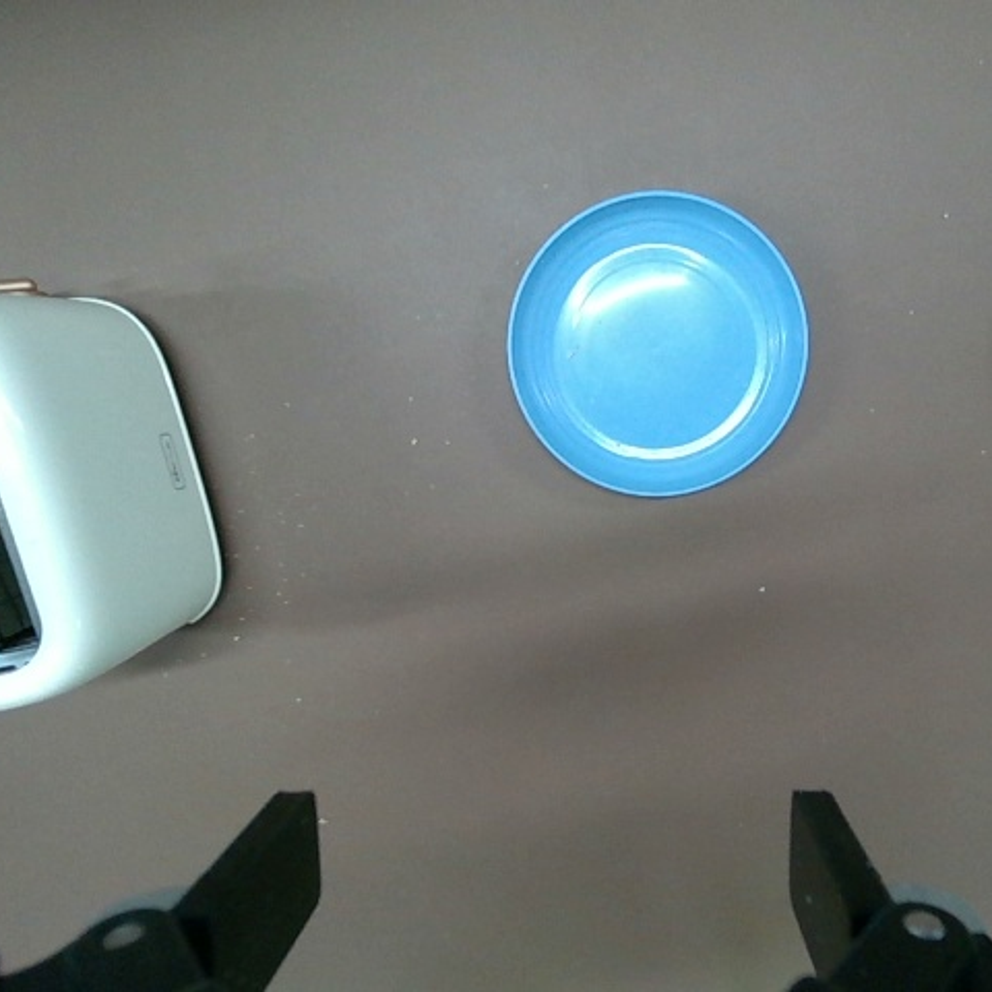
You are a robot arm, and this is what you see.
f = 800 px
Which side of the image, left or right, is nearer to the toaster?

Left

Should a hand pushing the toaster toward the gripper rest on its left side, camera's view?

Yes

